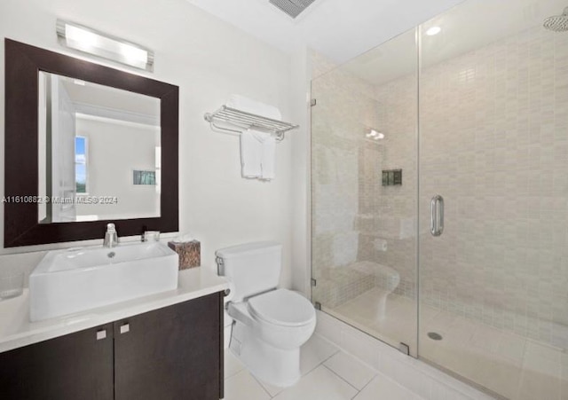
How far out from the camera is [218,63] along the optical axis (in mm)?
1765

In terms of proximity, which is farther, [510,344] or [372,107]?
[372,107]

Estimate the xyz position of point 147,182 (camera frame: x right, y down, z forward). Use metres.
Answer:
(-0.81, -0.11, 1.48)

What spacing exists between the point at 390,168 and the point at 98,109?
83.7 inches

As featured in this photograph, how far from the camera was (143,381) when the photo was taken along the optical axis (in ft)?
3.32

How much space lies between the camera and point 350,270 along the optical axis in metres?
2.26

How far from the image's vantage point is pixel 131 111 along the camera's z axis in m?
1.44

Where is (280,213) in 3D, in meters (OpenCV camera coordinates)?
(-0.03, 0.12, 2.15)

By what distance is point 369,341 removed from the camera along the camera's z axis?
1652 millimetres

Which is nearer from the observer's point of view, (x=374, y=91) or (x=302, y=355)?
(x=302, y=355)

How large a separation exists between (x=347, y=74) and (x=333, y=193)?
3.44 ft

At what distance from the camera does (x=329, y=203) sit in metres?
2.19

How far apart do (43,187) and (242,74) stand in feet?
4.64

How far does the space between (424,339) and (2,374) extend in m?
2.00

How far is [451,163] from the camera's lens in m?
2.07

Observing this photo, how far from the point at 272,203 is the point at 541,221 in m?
1.88

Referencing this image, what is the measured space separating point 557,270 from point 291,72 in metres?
2.42

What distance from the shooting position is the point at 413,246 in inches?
75.9

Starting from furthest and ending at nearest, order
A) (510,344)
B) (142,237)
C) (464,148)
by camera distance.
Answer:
(464,148)
(510,344)
(142,237)

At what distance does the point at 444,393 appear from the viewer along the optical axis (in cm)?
131

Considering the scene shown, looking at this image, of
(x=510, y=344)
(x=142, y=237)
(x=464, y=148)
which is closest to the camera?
(x=142, y=237)

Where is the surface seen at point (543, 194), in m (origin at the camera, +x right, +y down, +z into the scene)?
(1.71, -0.04, 1.64)

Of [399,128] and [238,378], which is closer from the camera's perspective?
[238,378]
